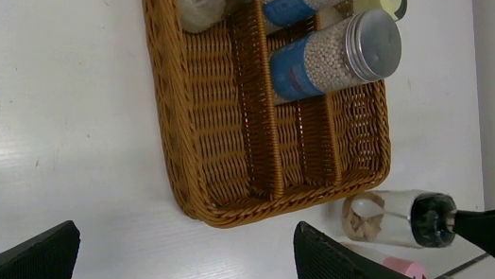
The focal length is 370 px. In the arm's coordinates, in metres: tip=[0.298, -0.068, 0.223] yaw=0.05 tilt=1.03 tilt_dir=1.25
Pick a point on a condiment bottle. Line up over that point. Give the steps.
Condiment bottle: pixel (356, 51)
Where the gripper would land: (72, 211)
Gap right in the picture: about 0.187 m
Gap up in the picture: about 0.131 m
Picture right, in the arm's axes = (cos(yaw), sin(yaw)) = (cos(0.05), sin(0.05)) = (0.999, 0.050)
Picture up, in the arm's axes = (-sin(yaw), cos(yaw)) = (-0.050, 0.999)
Move = gap right * picture right + gap up * picture up = 0.187 * (0.999, 0.050) + 0.131 * (-0.050, 0.999) = (0.180, 0.140) m
Target = tip + move = (0.298, -0.068) + (0.180, 0.140) = (0.478, 0.072) m
Distance to move = sqrt(0.180^2 + 0.140^2) = 0.228 m
Lined up already (within 0.02 m)? 0.228 >= 0.02, so no
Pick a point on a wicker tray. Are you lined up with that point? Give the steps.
Wicker tray: pixel (249, 160)
Where the gripper would land: (72, 211)
Gap right in the picture: about 0.189 m
Gap up in the picture: about 0.056 m
Picture right, in the arm's axes = (cos(yaw), sin(yaw)) = (cos(0.05), sin(0.05)) = (0.999, 0.050)
Picture up, in the arm's axes = (-sin(yaw), cos(yaw)) = (-0.050, 0.999)
Move = gap right * picture right + gap up * picture up = 0.189 * (0.999, 0.050) + 0.056 * (-0.050, 0.999) = (0.186, 0.065) m
Target = tip + move = (0.298, -0.068) + (0.186, 0.065) = (0.484, -0.003) m
Distance to move = sqrt(0.186^2 + 0.065^2) = 0.197 m
Lined up (within 0.02 m)? 0.197 >= 0.02, so no
